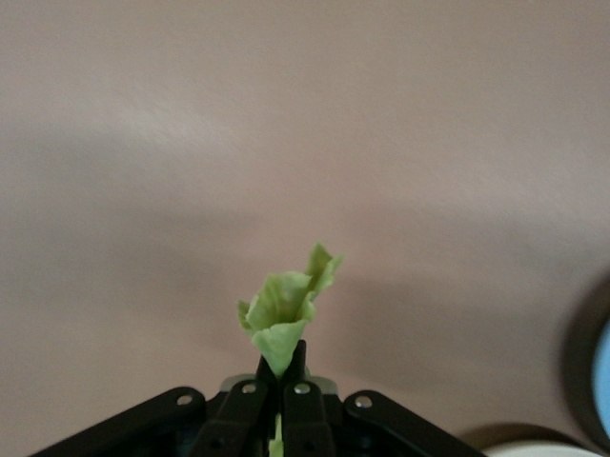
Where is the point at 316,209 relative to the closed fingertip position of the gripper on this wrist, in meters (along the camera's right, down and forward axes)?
(0.017, -0.080, 0.129)

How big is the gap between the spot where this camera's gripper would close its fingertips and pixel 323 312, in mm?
143

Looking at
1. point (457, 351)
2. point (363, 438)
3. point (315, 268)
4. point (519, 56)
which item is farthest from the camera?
point (457, 351)

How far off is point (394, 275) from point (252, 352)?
0.447ft

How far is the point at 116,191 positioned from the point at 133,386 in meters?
0.172

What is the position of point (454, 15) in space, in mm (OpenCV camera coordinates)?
(107, -158, 267)

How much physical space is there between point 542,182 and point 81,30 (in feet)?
1.225

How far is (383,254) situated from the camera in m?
0.295

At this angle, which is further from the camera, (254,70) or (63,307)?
(63,307)

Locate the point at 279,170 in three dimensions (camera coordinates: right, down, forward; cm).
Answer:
(-2.2, -4.8, 29.0)

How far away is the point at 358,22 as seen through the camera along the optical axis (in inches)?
10.68

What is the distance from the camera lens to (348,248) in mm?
296

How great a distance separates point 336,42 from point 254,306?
0.220 m

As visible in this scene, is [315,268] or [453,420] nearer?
[315,268]

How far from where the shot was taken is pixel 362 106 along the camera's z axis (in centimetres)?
28.0

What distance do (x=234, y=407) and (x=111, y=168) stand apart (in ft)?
0.841

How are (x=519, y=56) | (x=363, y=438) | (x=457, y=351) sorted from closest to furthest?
(x=363, y=438) → (x=519, y=56) → (x=457, y=351)

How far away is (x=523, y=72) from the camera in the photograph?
27.0cm

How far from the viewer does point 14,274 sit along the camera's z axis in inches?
12.46

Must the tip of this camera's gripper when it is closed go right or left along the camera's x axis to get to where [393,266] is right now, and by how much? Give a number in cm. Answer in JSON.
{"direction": "right", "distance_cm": 7.9}

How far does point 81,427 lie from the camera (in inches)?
13.19

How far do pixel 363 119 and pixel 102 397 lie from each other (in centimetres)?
33.0

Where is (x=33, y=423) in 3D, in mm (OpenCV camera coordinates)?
(-252, 175, 337)

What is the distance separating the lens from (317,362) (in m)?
0.312

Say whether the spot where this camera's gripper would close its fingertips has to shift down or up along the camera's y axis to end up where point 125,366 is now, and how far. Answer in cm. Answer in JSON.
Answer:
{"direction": "down", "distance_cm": 5.6}

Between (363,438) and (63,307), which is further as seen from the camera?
(63,307)

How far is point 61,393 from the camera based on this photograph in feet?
1.086
